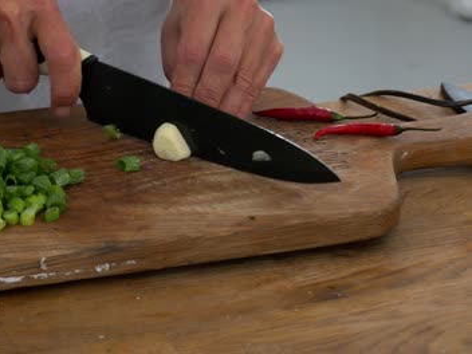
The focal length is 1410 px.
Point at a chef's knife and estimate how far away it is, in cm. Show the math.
Location: (197, 124)
Edges: (39, 62), (337, 180)
Size in pixels = √((337 − 39)² + (180 − 62)²) = 321 px
Actual size ≈ 22.9 cm
Distance from the camera = focal length × actual size ÷ size in pixels = 1410 × 22.9 ÷ 321 = 100.6 cm
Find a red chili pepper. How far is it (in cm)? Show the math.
Location: (368, 130)
Edges: (315, 133), (439, 129)
Size in pixels = √((439 − 315)² + (133 − 129)²) = 124 px
Actual size ≈ 9.1 cm
Distance from the camera = focal length × actual size ÷ size in pixels = 1410 × 9.1 ÷ 124 = 103.5 cm
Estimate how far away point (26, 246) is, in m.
0.90
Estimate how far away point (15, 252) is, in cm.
89.5
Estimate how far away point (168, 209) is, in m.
0.94
